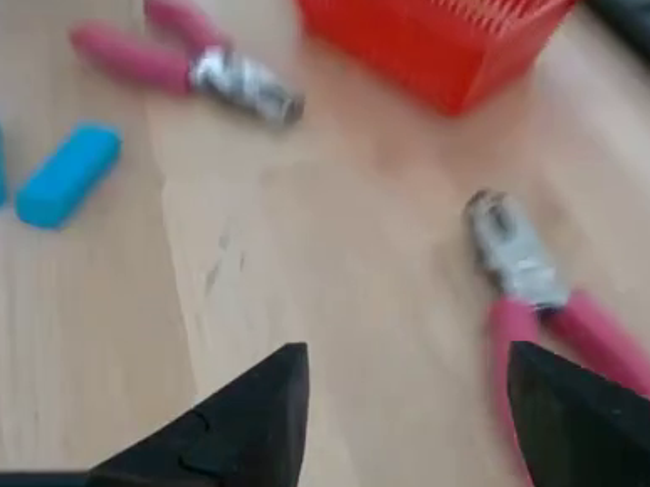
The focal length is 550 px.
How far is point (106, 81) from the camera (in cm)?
30.0
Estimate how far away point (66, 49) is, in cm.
31.4
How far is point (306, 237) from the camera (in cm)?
24.7
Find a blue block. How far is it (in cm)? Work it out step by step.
Location: (74, 168)
Opposite edges: (27, 223), (112, 127)
Apparent size = √((112 − 27)² + (223 − 127)²) = 128 px
True size ≈ 6.1 cm
Depth = focal length × true size ÷ apparent size = 550 × 6.1 ÷ 128 = 26.2 cm
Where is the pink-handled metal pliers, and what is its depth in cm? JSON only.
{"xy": [205, 68], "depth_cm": 28.9}
